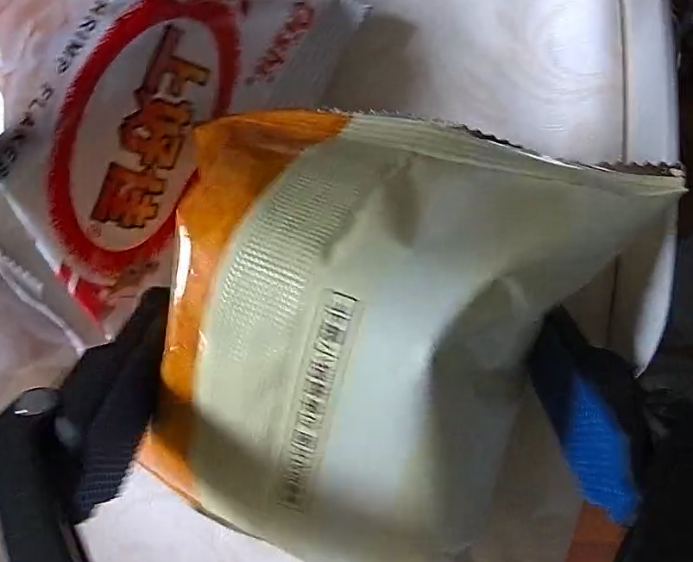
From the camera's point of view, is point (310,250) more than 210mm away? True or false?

false

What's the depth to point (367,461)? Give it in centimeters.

9.2cm

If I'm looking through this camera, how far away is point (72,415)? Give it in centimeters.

7.9cm

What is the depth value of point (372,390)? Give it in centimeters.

8.8cm

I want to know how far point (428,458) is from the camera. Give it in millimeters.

90mm

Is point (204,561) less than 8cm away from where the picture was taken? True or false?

false

